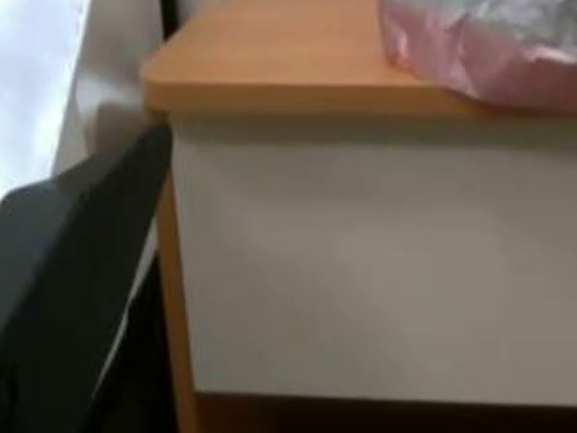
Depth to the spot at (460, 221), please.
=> 34.7 centimeters
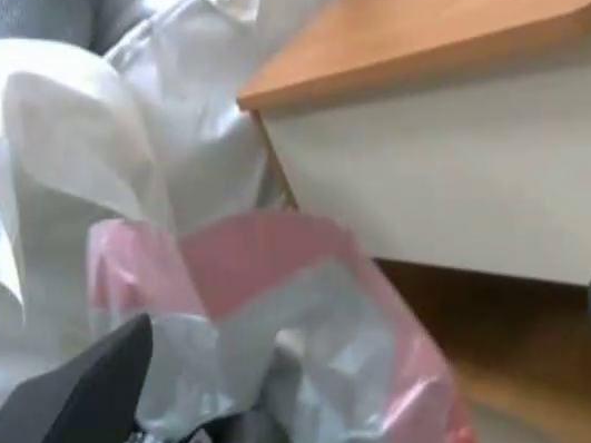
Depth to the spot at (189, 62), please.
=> 63.6 centimeters
